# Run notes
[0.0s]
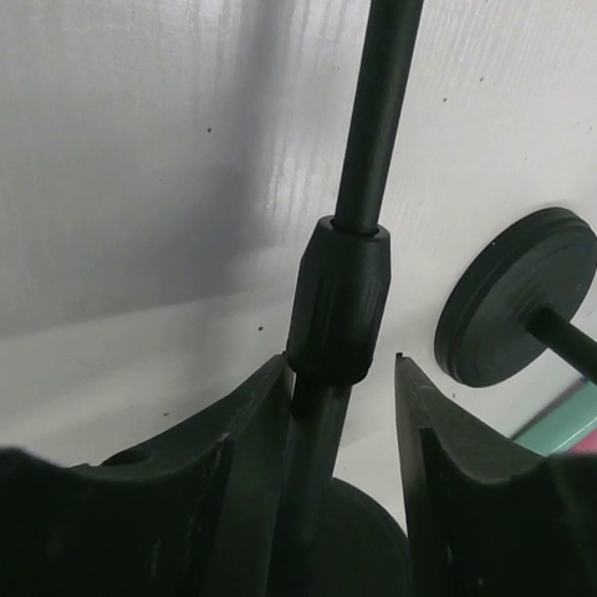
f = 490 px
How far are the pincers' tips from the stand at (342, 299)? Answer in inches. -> approx 1.6 inches
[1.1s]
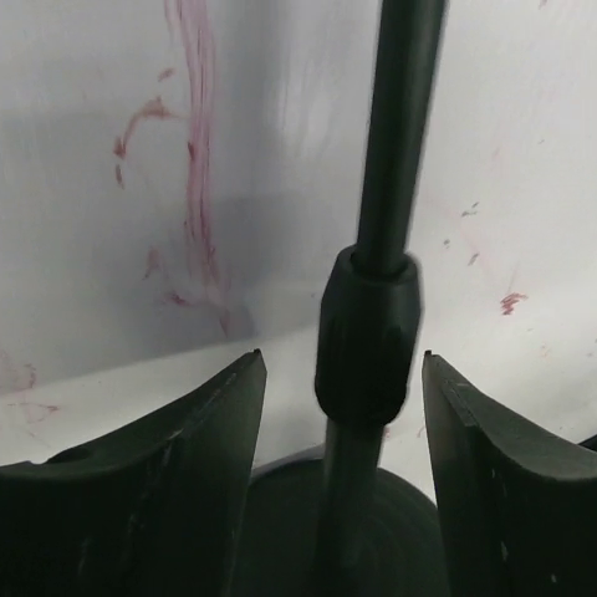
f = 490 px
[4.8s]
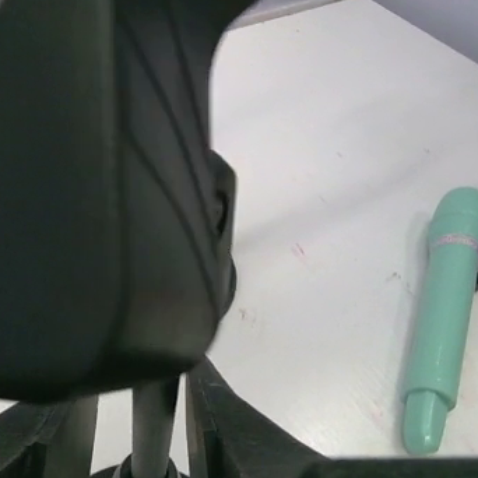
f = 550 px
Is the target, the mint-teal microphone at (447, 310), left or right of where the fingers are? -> From what I can see, right.
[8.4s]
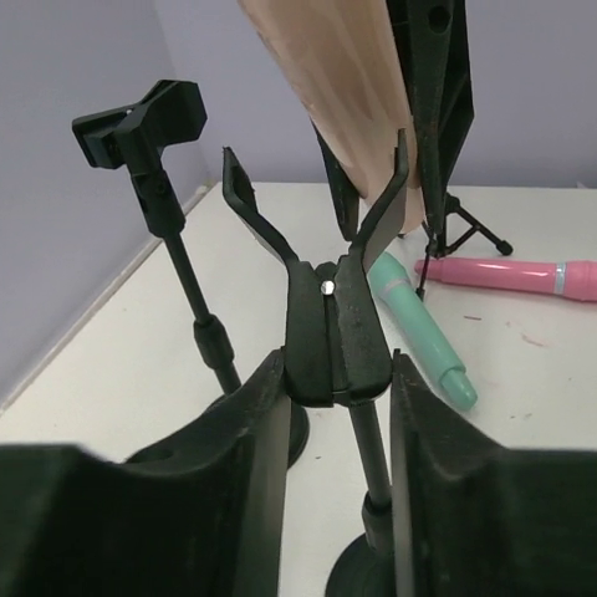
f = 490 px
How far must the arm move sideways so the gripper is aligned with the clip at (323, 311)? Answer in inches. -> Approximately 0.2 inches to the left.
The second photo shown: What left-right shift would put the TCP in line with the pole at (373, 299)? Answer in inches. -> That's 0.3 inches to the right.
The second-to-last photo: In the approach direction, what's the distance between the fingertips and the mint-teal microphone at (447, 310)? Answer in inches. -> The mint-teal microphone at (447, 310): 6.0 inches.
